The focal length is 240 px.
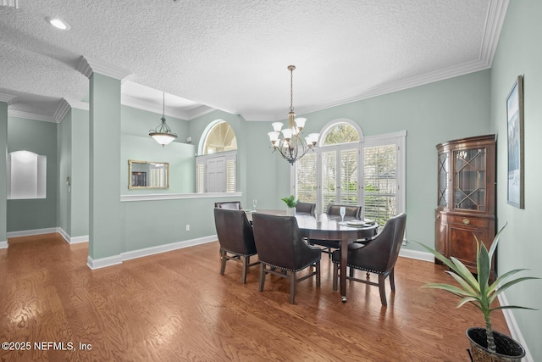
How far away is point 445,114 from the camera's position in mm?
3723

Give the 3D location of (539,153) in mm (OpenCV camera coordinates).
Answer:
(1639, -170, 1476)

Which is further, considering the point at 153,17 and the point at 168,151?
the point at 168,151

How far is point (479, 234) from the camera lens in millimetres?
2998

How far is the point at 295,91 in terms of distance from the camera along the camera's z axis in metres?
4.53

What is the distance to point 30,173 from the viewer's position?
229 inches

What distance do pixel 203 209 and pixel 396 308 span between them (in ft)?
12.7

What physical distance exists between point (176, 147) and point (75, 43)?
4069 millimetres

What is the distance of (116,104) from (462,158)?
5016 mm

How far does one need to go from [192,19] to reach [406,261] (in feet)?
14.5

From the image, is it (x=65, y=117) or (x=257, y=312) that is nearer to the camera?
(x=257, y=312)

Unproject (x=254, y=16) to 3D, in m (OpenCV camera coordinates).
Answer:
(-0.17, -1.69, 2.49)

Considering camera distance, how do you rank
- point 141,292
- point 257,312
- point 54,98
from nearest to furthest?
point 257,312
point 141,292
point 54,98

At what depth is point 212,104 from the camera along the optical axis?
530cm

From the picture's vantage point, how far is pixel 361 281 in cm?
246

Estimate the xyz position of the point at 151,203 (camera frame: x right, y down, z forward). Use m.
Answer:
(-2.11, 0.39, 4.26)

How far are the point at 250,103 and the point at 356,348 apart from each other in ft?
15.1

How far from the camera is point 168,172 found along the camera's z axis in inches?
269

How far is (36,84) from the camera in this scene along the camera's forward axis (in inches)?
168

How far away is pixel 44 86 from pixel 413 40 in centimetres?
600

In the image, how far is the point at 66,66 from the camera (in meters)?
3.65

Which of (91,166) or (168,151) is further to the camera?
(168,151)

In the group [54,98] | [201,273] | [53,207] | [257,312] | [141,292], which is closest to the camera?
[257,312]
